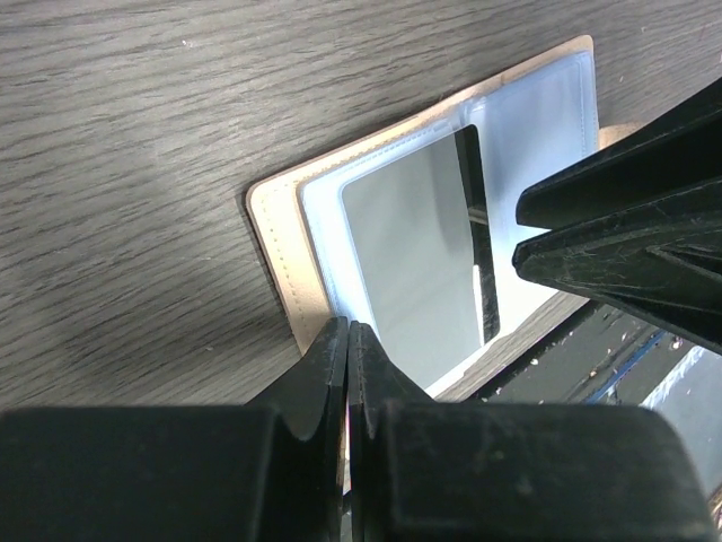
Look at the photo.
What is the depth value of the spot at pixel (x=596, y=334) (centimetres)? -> 27.3cm
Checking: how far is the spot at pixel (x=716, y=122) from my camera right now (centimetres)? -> 13.5cm
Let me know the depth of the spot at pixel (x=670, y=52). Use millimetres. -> 242mm
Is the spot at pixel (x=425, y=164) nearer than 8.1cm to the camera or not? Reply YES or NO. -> NO
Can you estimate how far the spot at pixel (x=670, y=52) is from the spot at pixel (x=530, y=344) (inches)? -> 6.3in
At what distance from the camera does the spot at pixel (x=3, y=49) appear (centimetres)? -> 8.8cm
